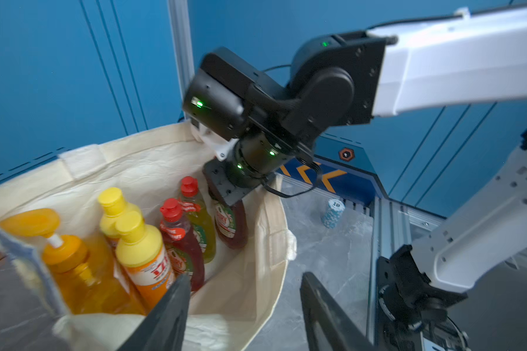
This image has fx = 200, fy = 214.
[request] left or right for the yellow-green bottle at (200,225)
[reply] Left
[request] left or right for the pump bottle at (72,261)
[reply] Left
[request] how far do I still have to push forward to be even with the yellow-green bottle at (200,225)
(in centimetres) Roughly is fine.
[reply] 22 centimetres
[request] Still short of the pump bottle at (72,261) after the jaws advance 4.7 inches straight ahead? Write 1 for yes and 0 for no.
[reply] 0
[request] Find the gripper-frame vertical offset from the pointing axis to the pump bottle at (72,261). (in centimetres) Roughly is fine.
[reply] 9 centimetres down
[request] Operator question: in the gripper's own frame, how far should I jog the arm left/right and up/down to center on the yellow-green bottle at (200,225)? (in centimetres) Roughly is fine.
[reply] 9 centimetres left and 16 centimetres down
